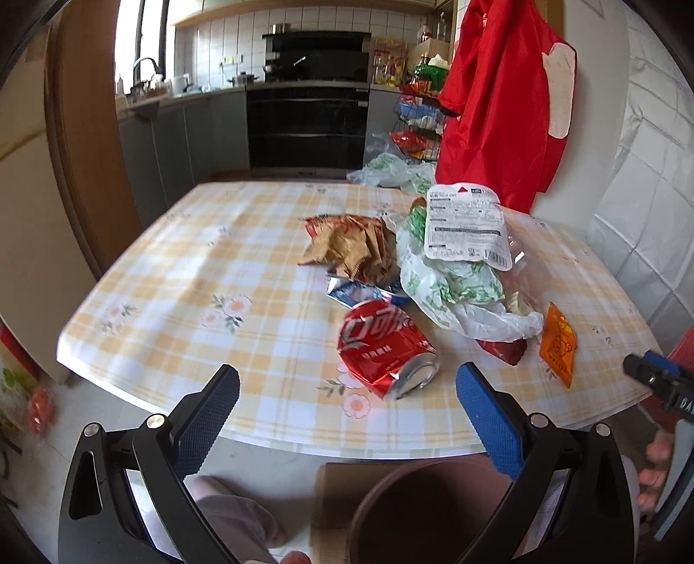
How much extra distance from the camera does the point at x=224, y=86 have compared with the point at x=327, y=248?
54.1 inches
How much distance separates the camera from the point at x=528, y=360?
11.2 inches
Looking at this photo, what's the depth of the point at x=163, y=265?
14.7 inches
